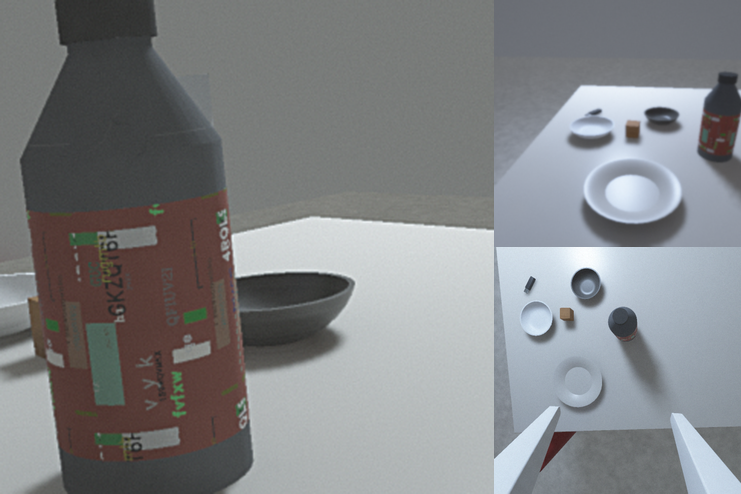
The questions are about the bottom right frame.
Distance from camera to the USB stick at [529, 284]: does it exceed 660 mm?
no
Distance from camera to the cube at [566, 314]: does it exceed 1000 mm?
no
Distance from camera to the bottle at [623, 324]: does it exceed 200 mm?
yes
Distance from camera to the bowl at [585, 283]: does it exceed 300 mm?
yes
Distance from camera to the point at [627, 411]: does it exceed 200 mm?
yes
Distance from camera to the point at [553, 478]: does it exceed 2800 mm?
no
